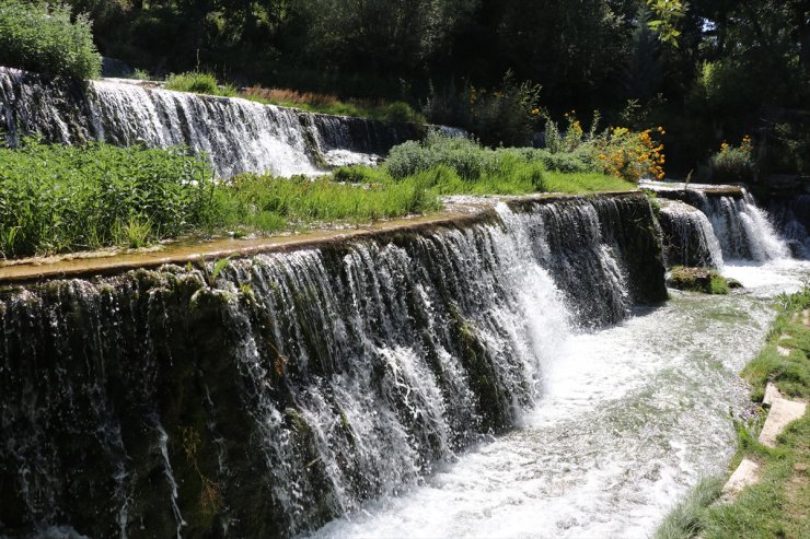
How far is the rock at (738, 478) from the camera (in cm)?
478.9
